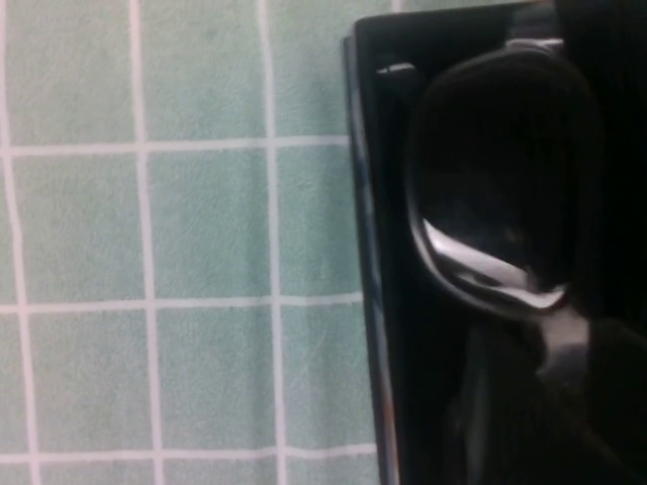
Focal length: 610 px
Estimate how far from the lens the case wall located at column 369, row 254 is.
~155 millimetres.
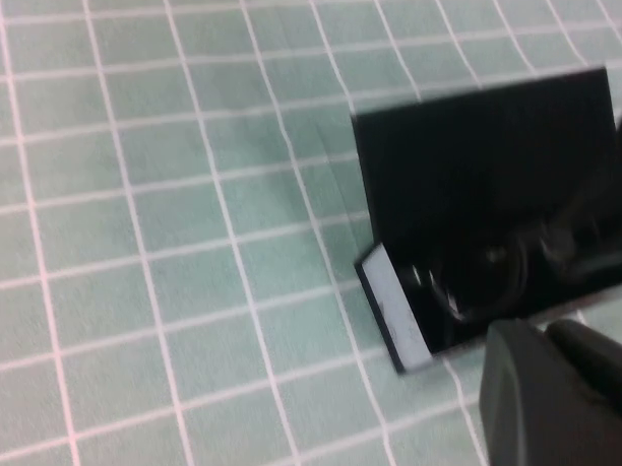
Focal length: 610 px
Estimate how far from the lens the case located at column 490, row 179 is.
~327 millimetres.
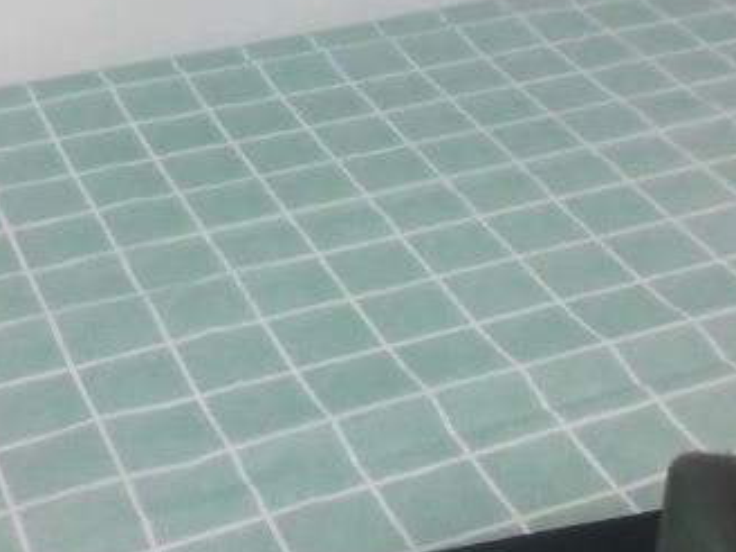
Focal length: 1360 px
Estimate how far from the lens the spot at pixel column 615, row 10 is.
~944 millimetres.
